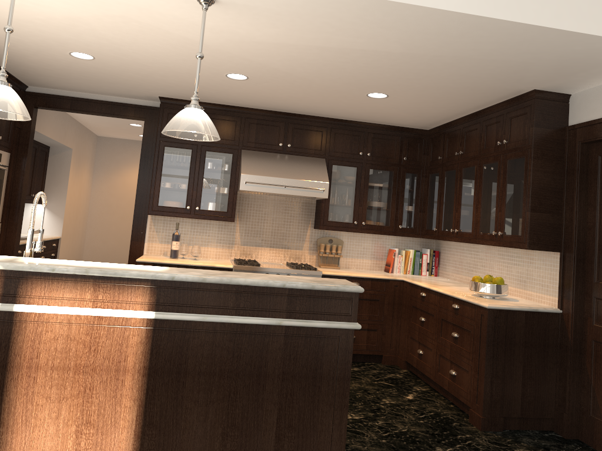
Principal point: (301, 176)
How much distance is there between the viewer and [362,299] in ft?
17.8

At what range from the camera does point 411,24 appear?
3022mm

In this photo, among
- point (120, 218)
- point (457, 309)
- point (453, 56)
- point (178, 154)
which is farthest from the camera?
point (120, 218)

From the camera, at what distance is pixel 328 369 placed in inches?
103

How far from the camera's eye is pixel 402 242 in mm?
6186

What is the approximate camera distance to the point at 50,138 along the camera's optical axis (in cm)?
643

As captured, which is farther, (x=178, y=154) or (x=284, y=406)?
(x=178, y=154)

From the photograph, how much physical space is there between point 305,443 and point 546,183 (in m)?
2.71

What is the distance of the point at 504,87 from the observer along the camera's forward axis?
4099 mm

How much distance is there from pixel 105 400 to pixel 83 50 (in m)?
2.75

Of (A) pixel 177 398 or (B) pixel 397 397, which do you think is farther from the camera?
(B) pixel 397 397

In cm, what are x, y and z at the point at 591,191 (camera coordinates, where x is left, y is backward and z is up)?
(-219, -390, -11)

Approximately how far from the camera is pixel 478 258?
5.25 m

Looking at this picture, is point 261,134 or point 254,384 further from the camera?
point 261,134

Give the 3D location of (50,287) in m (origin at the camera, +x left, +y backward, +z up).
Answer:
(1.16, -2.41, -0.52)

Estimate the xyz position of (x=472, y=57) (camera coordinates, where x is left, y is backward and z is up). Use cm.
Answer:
(-115, -347, 80)

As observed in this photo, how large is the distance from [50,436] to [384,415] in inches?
96.1

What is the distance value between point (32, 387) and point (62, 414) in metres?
0.18

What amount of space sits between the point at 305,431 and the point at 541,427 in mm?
2310

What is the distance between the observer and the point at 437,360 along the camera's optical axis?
4.59 metres

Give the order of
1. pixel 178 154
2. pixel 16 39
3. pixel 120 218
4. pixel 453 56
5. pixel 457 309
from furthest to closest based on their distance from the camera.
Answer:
pixel 120 218, pixel 178 154, pixel 457 309, pixel 16 39, pixel 453 56

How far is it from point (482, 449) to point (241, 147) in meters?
3.56

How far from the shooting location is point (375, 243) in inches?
241
